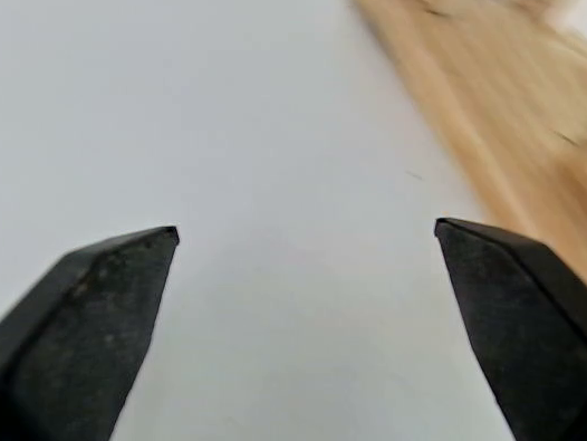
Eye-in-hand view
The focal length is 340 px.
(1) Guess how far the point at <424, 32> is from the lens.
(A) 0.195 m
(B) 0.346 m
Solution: A
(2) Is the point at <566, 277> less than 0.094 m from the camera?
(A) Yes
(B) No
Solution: A
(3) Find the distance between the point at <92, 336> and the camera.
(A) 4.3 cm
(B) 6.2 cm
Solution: B
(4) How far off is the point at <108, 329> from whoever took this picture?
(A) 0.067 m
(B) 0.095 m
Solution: A
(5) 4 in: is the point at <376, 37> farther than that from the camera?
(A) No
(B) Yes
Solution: B
